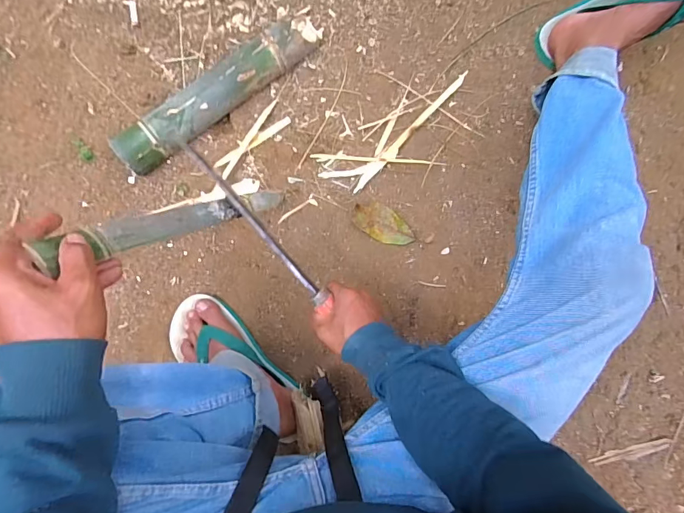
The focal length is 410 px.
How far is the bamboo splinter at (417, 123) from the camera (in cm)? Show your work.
Edge pixels: (355, 186), (462, 84)
Actual size: about 23.3 cm
Apparent size = sqrt((462 - 355)^2 + (186 - 84)^2) = 148 px
Distance from the camera = focal length * actual size / apparent size = 410 * 23.3 / 148 = 64.5 cm
